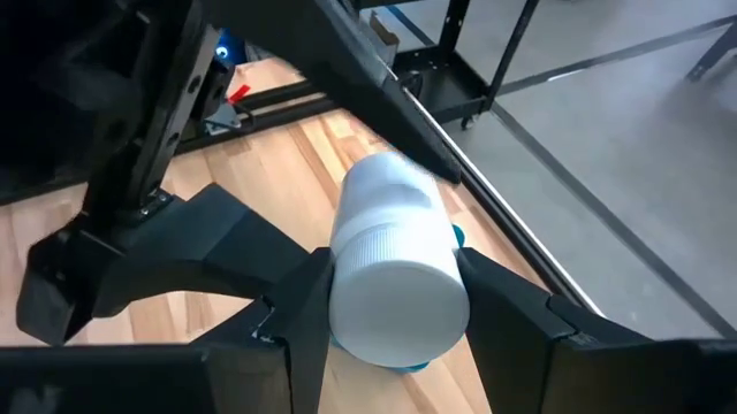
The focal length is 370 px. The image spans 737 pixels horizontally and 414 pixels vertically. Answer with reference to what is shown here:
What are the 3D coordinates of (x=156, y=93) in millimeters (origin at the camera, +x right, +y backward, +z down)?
(-61, -107, -32)

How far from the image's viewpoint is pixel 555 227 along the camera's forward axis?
163.6 centimetres

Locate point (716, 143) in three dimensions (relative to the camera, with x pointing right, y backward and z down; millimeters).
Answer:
(1956, -2065, -343)

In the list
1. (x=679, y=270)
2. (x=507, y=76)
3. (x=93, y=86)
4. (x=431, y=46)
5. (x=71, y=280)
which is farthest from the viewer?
(x=507, y=76)

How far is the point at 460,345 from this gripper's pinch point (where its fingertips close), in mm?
390

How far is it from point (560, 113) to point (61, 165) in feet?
7.78

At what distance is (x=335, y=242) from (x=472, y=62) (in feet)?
7.64

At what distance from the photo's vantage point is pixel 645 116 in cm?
214.9

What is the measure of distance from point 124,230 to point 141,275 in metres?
0.02

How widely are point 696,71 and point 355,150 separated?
2.91 meters

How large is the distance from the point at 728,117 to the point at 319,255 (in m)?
3.06

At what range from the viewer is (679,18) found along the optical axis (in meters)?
2.84

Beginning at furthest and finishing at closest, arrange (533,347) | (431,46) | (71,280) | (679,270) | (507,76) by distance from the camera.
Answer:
(507,76), (431,46), (679,270), (71,280), (533,347)

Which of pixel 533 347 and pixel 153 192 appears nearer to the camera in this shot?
pixel 533 347

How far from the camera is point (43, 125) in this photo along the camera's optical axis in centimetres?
9.1

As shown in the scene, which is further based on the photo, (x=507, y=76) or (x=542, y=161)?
(x=507, y=76)

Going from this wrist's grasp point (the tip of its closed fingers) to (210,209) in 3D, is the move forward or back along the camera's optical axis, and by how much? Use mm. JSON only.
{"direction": "forward", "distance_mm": 32}

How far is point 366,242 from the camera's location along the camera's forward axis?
0.310 feet

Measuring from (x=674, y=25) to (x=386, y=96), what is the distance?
377.0 centimetres

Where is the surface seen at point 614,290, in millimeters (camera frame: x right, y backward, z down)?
(993, -1482, 343)

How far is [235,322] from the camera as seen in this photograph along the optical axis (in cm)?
6.4

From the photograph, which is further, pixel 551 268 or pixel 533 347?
pixel 551 268

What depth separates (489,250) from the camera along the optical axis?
53.5 centimetres

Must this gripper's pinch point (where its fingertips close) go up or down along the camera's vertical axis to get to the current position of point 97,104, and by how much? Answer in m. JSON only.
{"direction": "up", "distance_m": 0.043}

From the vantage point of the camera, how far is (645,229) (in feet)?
5.51

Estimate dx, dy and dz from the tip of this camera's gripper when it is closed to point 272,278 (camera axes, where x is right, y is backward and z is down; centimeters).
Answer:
(-4.3, -1.9, 0.7)

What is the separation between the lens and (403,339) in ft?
0.31
